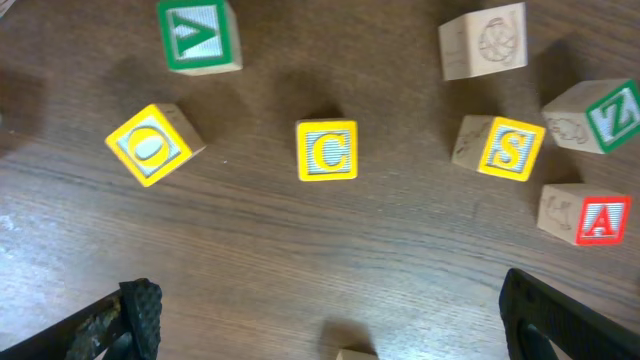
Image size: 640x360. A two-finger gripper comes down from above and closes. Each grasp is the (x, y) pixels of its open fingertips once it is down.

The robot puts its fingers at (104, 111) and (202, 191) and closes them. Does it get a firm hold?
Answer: Yes

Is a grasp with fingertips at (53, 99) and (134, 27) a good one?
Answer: No

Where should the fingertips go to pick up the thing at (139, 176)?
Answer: [[146, 79], [198, 192]]

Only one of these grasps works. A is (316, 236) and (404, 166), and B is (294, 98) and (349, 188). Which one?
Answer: B

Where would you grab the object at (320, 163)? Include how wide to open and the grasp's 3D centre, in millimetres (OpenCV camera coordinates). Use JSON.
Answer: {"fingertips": [[278, 147], [366, 143]], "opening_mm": 51, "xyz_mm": [1, -20, 188]}

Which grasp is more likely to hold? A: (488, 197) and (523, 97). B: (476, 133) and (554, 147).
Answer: A

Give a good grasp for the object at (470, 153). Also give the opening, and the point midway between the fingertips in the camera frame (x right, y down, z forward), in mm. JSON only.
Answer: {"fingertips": [[432, 170], [537, 118]], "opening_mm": 71, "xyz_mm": [100, -22, 197]}

